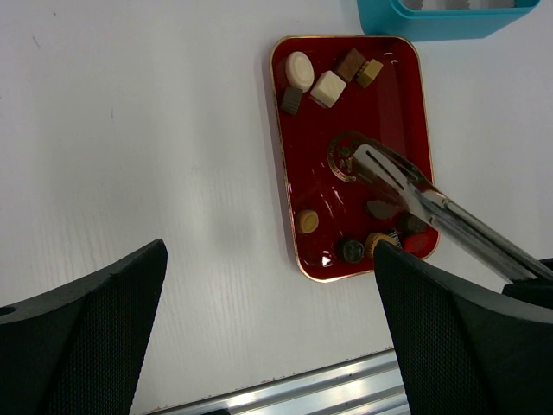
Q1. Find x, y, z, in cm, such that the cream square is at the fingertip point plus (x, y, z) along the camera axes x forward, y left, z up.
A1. 18.4, -5.5, 13.9

